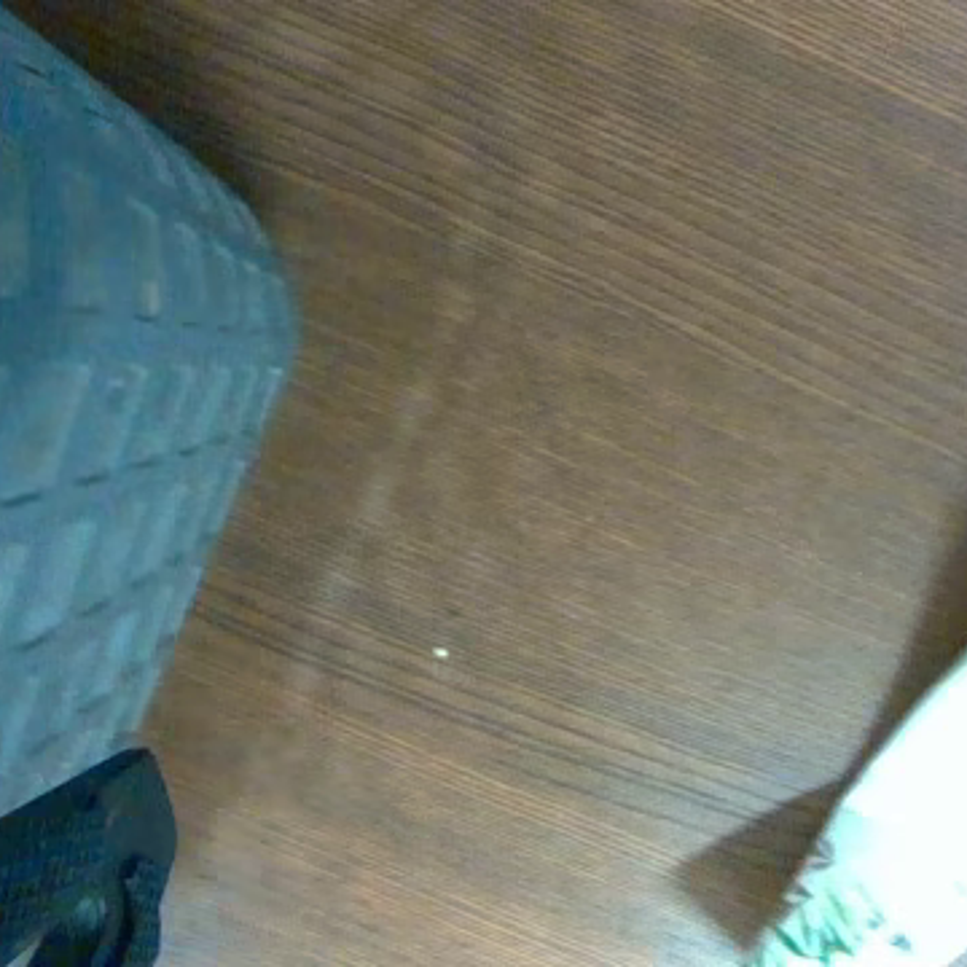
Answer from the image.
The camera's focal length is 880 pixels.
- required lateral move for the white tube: right
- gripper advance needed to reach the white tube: 13 centimeters
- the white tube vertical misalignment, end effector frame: down by 17 centimeters
